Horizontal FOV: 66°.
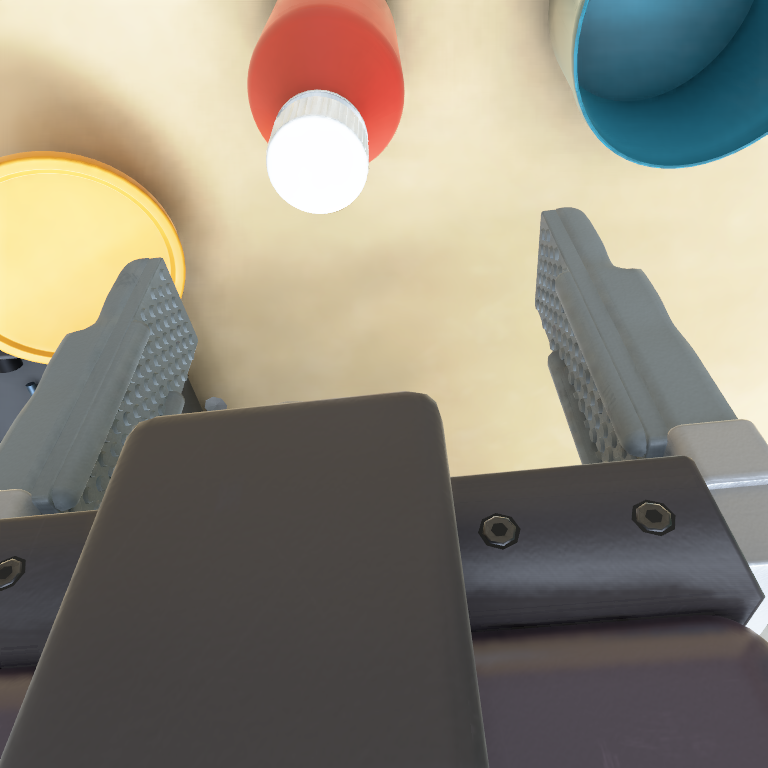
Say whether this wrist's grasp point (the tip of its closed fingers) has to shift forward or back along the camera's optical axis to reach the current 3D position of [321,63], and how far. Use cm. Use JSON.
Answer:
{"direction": "forward", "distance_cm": 1.9}

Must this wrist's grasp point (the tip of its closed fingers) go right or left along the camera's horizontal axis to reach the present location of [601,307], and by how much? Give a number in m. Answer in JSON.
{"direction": "right", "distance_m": 0.049}

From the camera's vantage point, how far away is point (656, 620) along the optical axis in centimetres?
6.1

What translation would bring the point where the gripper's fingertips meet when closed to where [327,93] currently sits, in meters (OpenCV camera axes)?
(-0.008, -0.054, 0.008)

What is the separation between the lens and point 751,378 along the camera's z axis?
0.40 m

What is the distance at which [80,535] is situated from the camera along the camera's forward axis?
0.248 feet

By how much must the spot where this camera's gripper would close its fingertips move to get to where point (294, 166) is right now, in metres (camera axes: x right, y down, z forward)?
(-0.017, -0.031, 0.003)

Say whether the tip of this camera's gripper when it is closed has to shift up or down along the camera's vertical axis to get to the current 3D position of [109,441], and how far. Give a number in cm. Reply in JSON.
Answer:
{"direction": "down", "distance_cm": 3.9}

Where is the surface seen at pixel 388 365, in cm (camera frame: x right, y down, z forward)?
(0.3, -1.2, 38.7)

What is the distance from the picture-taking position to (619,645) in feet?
0.19

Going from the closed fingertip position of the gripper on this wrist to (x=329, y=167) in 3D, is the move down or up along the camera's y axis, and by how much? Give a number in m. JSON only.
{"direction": "up", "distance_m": 0.031}

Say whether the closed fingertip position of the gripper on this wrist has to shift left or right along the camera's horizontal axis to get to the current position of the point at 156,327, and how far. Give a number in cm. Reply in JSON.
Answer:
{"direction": "left", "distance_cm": 4.8}

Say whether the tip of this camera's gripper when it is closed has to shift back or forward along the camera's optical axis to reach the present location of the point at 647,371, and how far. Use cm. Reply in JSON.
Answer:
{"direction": "back", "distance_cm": 5.8}

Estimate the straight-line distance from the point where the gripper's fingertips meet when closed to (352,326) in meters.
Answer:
0.21

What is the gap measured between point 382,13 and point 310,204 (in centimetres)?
9.8

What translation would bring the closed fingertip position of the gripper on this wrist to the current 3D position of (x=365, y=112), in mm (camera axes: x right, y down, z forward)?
(2, -56, 25)

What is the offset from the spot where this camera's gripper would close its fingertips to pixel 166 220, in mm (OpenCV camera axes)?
(-95, -49, 119)

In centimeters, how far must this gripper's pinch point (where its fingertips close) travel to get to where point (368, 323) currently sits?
20.7

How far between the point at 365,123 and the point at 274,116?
2.9 cm
